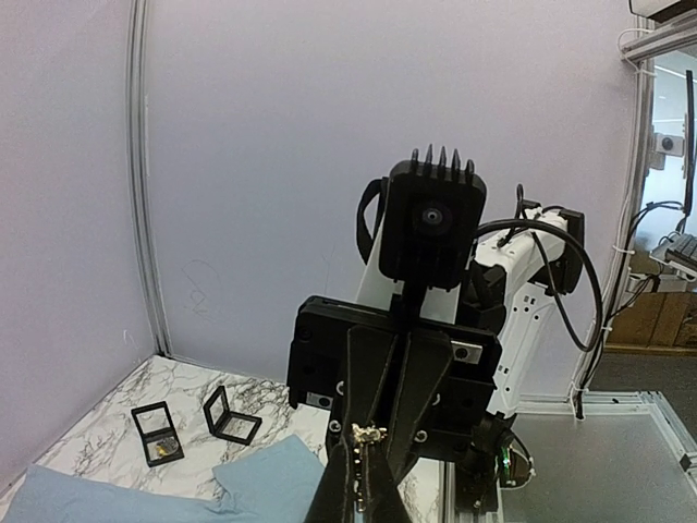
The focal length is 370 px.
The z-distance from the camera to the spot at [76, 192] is 573 millimetres.
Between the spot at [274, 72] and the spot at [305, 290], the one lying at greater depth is the spot at [305, 290].
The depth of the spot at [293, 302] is 761 millimetres.
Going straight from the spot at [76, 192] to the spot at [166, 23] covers 415 millimetres.
